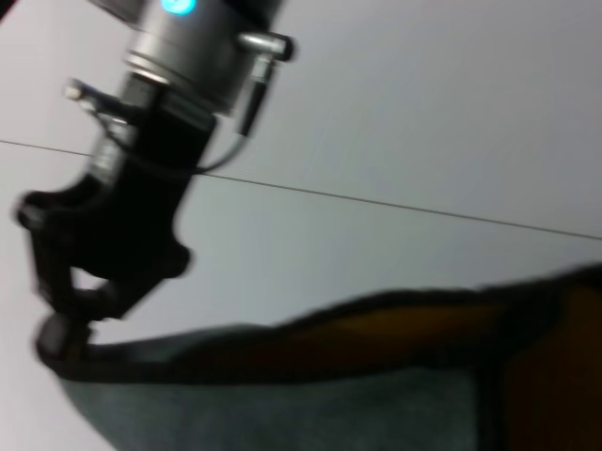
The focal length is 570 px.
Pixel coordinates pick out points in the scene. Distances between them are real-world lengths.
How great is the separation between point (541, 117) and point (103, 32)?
0.55 meters

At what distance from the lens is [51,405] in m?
0.50

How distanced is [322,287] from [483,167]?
0.19 metres

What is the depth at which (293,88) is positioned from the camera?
0.65 metres

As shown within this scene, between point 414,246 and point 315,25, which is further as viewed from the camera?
point 315,25

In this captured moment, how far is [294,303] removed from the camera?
1.689 feet

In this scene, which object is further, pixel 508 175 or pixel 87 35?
pixel 87 35

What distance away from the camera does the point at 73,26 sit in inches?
30.67

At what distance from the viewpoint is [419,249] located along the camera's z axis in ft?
1.71

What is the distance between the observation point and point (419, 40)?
644 millimetres

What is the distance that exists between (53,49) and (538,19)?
0.60 meters

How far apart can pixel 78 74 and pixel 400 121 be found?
16.16 inches

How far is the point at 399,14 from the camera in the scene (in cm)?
67.0

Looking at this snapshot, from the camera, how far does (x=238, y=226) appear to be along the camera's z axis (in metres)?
0.57

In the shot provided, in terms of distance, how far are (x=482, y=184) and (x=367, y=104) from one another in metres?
0.15

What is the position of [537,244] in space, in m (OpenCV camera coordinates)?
(0.211, 0.015, 0.502)

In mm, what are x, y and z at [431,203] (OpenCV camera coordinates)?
(129, -23, 540)

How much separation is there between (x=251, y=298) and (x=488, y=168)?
10.04 inches

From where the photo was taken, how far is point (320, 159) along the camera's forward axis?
23.22 inches

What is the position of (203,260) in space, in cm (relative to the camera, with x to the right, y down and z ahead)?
(-8.8, 3.2, 55.4)
